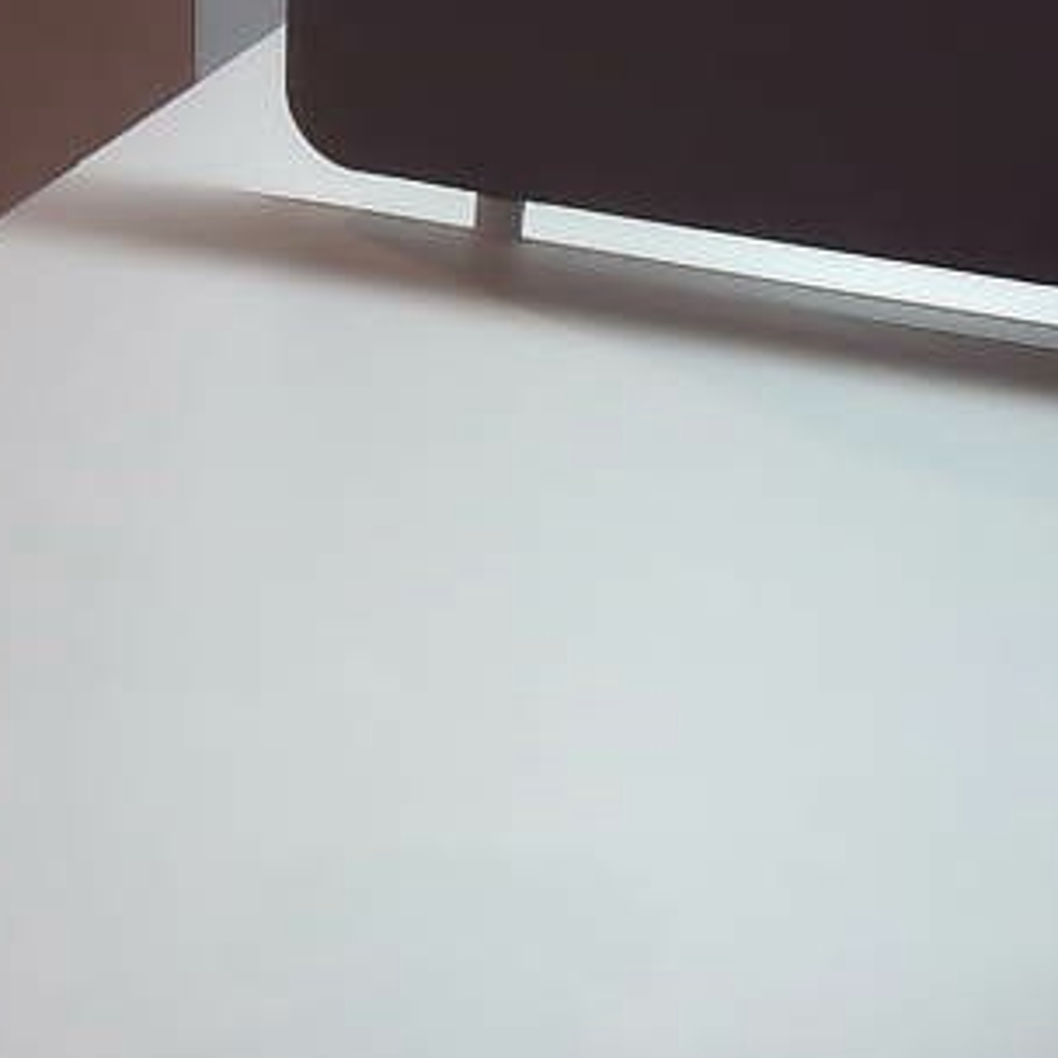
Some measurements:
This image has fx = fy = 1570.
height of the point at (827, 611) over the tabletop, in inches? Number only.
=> 0.0
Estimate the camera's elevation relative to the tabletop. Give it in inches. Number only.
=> 8.7
